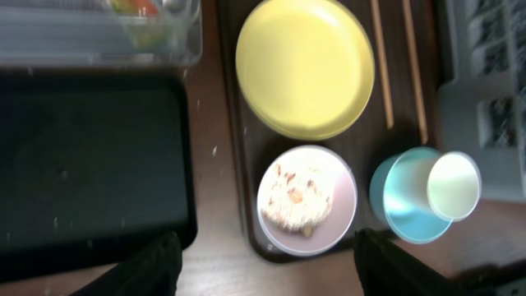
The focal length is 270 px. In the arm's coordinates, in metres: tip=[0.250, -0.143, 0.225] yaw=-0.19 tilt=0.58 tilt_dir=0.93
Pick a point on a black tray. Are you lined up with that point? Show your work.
Black tray: at (97, 184)
Spot straight below the gripper: (210, 186)
Offset right in the image ~ -0.121 m
Offset up in the image ~ 0.003 m
Image right, in the arm's axes = (cos(yaw), sin(yaw)) = (cos(-0.19), sin(-0.19)) = (0.982, -0.189)
Image up, in the arm's axes = (-sin(yaw), cos(yaw)) = (0.189, 0.982)
Move = offset right * image right + offset up * image up = -0.121 * (0.982, -0.189) + 0.003 * (0.189, 0.982) = (-0.118, 0.026) m
Goal = tip + move = (0.250, -0.143) + (-0.118, 0.026) = (0.132, -0.117) m
Length of the move = sqrt((-0.118)**2 + 0.026**2) = 0.121 m
Lined up (within 0.02 m)? 0.121 >= 0.02, so no
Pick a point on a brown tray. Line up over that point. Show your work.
Brown tray: at (370, 142)
Spot straight below the gripper: (210, 186)
Offset right in the image ~ 0.218 m
Offset up in the image ~ 0.059 m
Image right, in the arm's axes = (cos(yaw), sin(yaw)) = (cos(-0.19), sin(-0.19)) = (0.982, -0.189)
Image up, in the arm's axes = (-sin(yaw), cos(yaw)) = (0.189, 0.982)
Move = offset right * image right + offset up * image up = 0.218 * (0.982, -0.189) + 0.059 * (0.189, 0.982) = (0.225, 0.017) m
Goal = tip + move = (0.250, -0.143) + (0.225, 0.017) = (0.475, -0.126) m
Length of the move = sqrt(0.225**2 + 0.017**2) = 0.226 m
Already lined up (within 0.02 m)? 0.226 >= 0.02, so no
